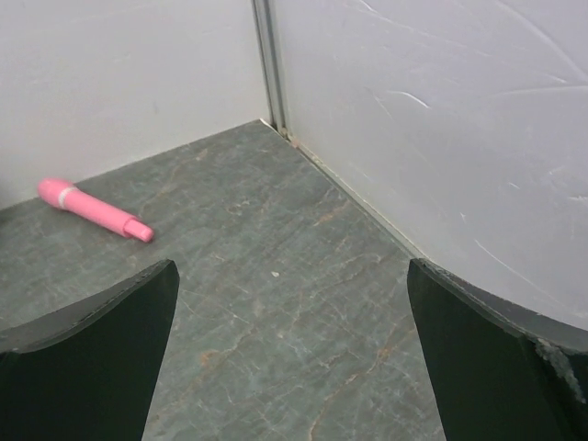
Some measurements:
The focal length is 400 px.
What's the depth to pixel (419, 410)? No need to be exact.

The camera is 14 in from pixel (419, 410).

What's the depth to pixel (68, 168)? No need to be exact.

The camera is 26 in from pixel (68, 168).

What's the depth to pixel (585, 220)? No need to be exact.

The camera is 12 in from pixel (585, 220).

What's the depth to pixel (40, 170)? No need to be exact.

The camera is 26 in from pixel (40, 170).

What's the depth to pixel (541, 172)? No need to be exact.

The camera is 13 in from pixel (541, 172).

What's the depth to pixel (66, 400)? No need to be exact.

The camera is 3 in from pixel (66, 400).

